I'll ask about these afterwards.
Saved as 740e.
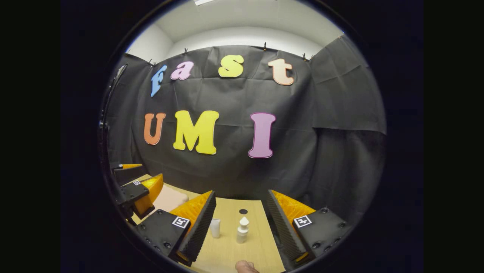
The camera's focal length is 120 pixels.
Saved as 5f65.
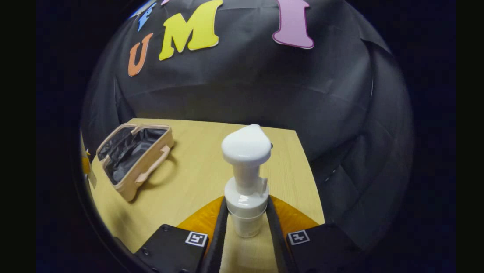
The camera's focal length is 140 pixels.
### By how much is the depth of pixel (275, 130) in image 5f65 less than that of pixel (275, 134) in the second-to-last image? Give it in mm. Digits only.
158

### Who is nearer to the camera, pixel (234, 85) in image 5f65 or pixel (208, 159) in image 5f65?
pixel (208, 159) in image 5f65

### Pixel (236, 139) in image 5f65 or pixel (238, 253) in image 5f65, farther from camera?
pixel (238, 253) in image 5f65

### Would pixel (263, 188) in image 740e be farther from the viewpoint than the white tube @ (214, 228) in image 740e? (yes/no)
yes

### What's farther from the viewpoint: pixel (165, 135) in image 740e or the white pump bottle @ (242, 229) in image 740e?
pixel (165, 135) in image 740e

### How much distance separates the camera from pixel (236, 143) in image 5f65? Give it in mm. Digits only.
91

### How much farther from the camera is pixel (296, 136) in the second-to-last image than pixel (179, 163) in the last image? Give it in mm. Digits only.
394

